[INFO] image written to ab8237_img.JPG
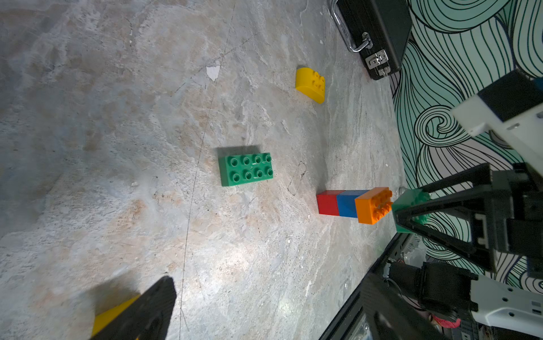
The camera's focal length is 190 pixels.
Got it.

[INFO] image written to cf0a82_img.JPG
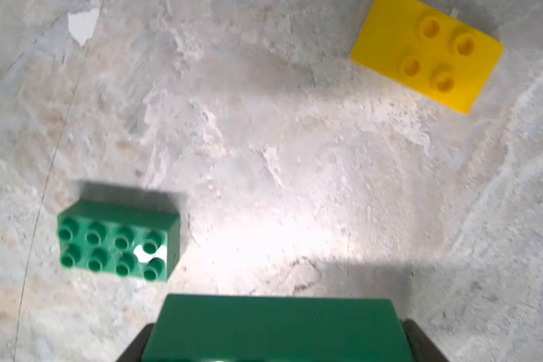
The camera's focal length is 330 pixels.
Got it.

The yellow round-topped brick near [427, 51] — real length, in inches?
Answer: 2.4 inches
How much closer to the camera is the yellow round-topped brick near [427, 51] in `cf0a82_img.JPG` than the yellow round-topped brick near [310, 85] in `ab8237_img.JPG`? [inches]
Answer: 6.3 inches
